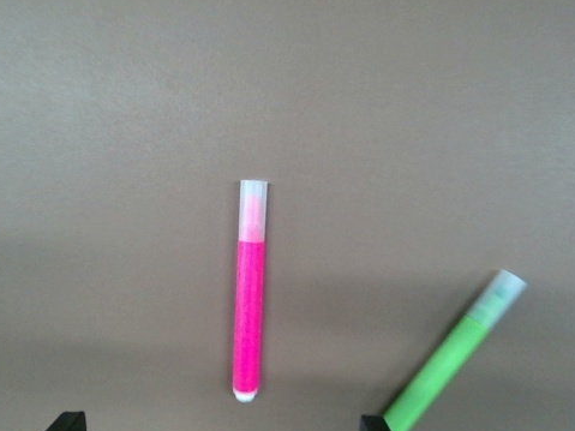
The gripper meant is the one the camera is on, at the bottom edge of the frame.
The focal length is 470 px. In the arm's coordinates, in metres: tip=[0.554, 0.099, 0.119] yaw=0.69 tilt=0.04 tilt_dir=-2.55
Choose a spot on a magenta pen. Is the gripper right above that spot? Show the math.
Magenta pen: at (250, 293)
Going straight down, the gripper lands at: (246, 336)
Gap right in the image ≈ 0.003 m
Gap up in the image ≈ 0.026 m
Image right, in the arm's axes = (cos(yaw), sin(yaw)) = (cos(0.69), sin(0.69)) = (0.771, 0.637)
Image up, in the arm's axes = (-sin(yaw), cos(yaw)) = (-0.637, 0.771)
Move = gap right * image right + gap up * image up = 0.003 * (0.771, 0.637) + 0.026 * (-0.637, 0.771) = (-0.014, 0.022) m
New position = tip + move = (0.554, 0.099) + (-0.014, 0.022) = (0.540, 0.121) m
Length of the move = sqrt((-0.014)^2 + 0.022^2) = 0.026 m
Lined up (within 0.02 m)? 0.026 >= 0.02, so no
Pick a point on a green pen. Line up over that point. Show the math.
Green pen: at (454, 357)
Going straight down, the gripper lands at: (246, 336)
Gap right in the image ≈ 0.124 m
Gap up in the image ≈ -0.014 m
Image right, in the arm's axes = (cos(yaw), sin(yaw)) = (cos(0.69), sin(0.69)) = (0.771, 0.637)
Image up, in the arm's axes = (-sin(yaw), cos(yaw)) = (-0.637, 0.771)
Move = gap right * image right + gap up * image up = 0.124 * (0.771, 0.637) + (-0.014) * (-0.637, 0.771) = (0.105, 0.068) m
New position = tip + move = (0.554, 0.099) + (0.105, 0.068) = (0.659, 0.167) m
Length of the move = sqrt(0.105^2 + 0.068^2) = 0.125 m
Lined up to begin with (within 0.02 m)? 0.125 >= 0.02, so no
